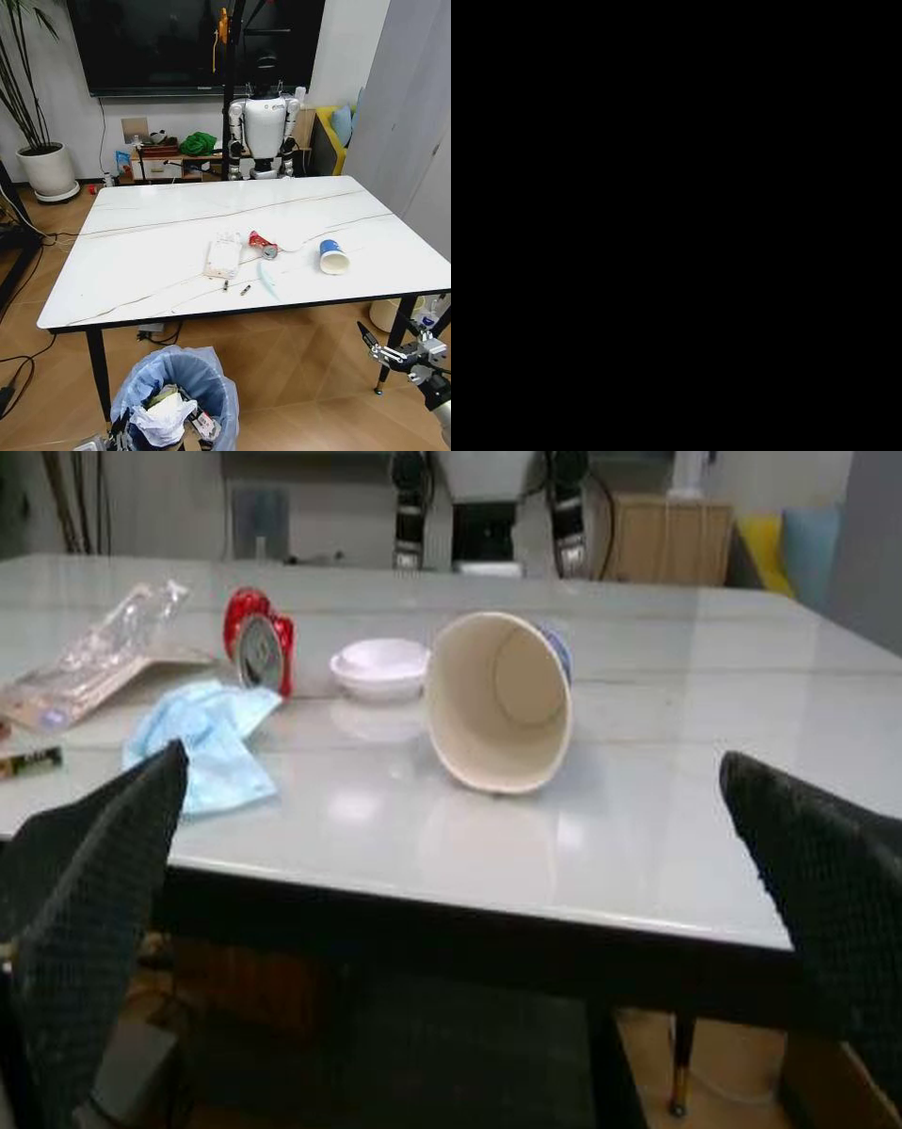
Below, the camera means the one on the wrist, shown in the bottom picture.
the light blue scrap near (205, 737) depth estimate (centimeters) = 39
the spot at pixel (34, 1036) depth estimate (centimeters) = 7
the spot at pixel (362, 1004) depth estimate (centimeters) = 126
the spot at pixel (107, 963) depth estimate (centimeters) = 8
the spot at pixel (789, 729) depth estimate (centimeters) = 45
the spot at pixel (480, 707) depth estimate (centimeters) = 36
